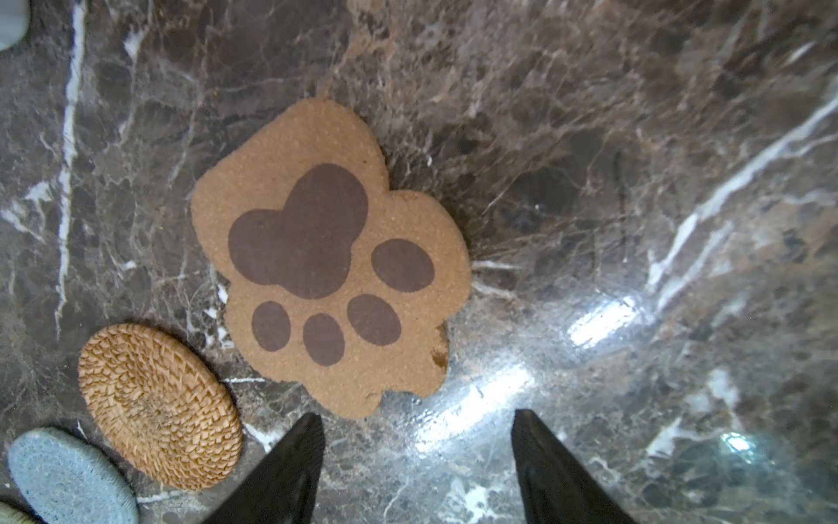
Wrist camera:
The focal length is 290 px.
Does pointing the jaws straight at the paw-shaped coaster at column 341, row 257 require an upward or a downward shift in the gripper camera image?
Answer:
Up.
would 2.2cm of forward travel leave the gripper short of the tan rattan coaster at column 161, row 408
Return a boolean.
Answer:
True
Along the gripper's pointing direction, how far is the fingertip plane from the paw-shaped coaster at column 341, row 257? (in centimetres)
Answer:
4.5cm.
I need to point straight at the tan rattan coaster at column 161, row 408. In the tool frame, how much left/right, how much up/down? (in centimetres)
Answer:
Left: 14.9cm; down: 6.0cm.
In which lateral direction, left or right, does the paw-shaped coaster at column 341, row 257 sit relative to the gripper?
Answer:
Left.
